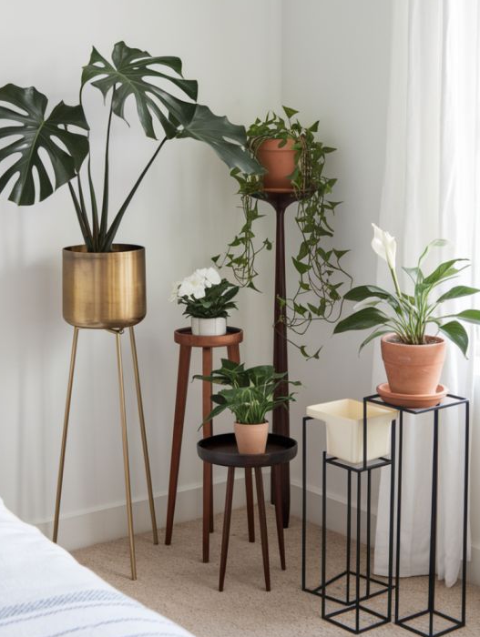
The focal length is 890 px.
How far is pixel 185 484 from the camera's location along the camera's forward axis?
331 centimetres

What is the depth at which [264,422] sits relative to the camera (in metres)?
2.67

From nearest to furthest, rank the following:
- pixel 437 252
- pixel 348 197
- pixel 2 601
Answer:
1. pixel 2 601
2. pixel 437 252
3. pixel 348 197

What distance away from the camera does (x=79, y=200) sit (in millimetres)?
2774

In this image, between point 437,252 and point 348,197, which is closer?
point 437,252

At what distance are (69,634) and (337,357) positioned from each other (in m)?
2.09

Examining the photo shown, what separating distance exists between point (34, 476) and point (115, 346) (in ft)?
1.70

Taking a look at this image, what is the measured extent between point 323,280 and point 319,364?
0.32 metres

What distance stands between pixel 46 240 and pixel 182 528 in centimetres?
117

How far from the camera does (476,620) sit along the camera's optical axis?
2.52 m

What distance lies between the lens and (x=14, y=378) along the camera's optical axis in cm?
287

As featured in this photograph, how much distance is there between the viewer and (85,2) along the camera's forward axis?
2873 millimetres

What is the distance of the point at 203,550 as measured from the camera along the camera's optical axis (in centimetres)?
295

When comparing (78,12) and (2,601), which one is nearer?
(2,601)

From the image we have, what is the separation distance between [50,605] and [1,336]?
64.9 inches

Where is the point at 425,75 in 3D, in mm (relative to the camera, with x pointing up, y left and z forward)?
(711, -544, 2611)

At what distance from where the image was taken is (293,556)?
3000 mm

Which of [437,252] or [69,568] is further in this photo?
[437,252]

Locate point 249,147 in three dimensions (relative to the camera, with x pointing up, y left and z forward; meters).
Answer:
(0.58, -0.03, 3.02)

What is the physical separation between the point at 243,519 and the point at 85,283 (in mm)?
1207

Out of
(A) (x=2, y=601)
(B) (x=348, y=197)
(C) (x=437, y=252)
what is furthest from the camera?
(B) (x=348, y=197)

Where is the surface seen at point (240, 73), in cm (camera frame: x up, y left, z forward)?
(90, 0, 326)

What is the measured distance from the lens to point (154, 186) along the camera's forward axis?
10.2 ft
